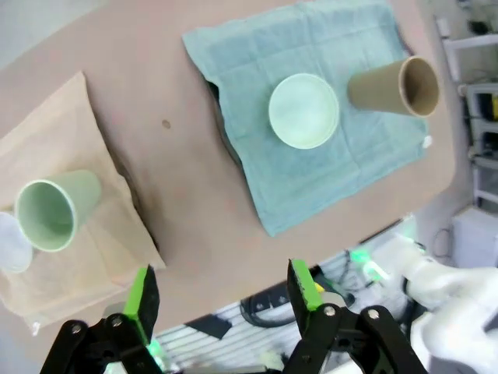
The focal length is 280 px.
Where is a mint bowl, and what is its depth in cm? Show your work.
Location: (303, 111)
Opposite edges: (303, 73), (303, 149)
Span in the image = 149 − 73 = 76 px
Physical span ≈ 11.5 cm
Distance from the camera = focal length × physical span ÷ span in the image = 280 × 11.5 ÷ 76 = 42.4 cm
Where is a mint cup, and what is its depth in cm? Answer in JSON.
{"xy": [51, 213], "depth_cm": 33.1}
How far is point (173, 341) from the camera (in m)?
0.691
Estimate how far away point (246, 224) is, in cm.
49.3
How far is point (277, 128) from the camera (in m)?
0.406
